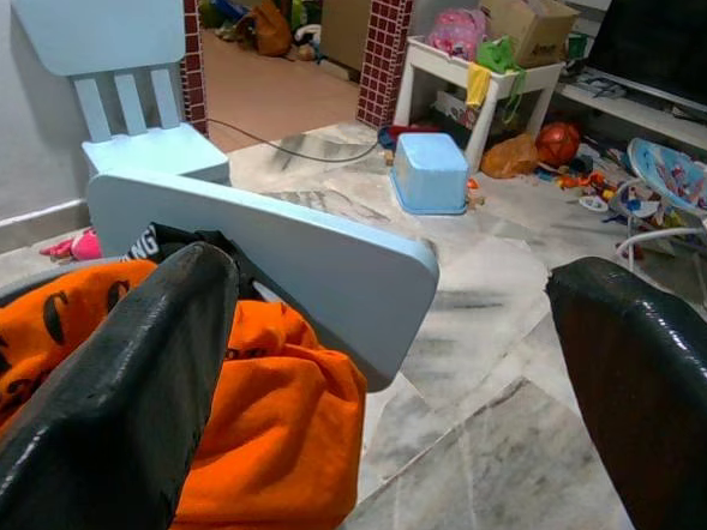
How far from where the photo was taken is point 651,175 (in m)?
1.366

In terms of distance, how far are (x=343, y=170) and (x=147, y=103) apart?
74.9 centimetres

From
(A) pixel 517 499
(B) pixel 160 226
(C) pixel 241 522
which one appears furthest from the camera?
(A) pixel 517 499

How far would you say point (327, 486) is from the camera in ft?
0.941

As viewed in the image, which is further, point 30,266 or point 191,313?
point 30,266

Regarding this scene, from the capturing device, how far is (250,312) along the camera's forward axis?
31.0cm

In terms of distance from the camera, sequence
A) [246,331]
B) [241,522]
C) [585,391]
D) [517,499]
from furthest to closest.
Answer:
[517,499] > [246,331] > [241,522] > [585,391]

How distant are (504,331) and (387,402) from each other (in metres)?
0.413

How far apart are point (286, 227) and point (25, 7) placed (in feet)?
3.387

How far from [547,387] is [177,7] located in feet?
4.351

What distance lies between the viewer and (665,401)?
0.066 metres

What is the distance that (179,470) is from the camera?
0.244 feet

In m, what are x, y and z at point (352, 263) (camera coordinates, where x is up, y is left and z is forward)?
(0.002, 0.001, 0.469)

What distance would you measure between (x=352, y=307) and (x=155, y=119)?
44.71 inches

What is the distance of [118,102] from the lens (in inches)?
50.79

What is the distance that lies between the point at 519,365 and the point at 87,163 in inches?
47.46

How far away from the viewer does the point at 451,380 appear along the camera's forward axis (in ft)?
3.803

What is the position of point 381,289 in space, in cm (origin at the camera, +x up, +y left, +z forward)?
(-2.4, -2.6, 47.5)

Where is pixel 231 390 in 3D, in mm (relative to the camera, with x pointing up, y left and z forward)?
(-67, 65, 263)

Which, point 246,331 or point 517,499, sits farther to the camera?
point 517,499

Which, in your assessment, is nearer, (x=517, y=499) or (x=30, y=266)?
(x=517, y=499)

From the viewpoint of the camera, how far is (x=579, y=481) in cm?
100.4

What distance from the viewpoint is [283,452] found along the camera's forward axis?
269 millimetres
